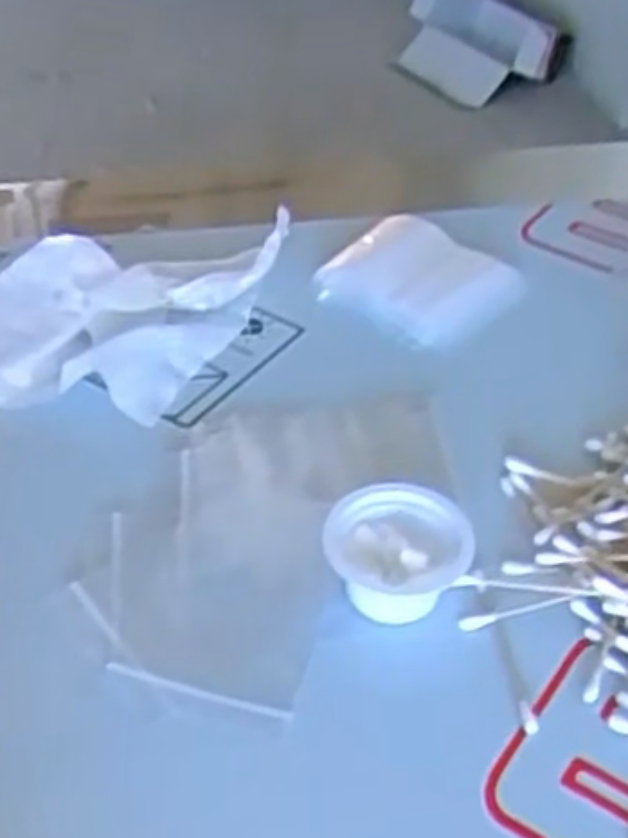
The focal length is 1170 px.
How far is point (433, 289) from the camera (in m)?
0.58
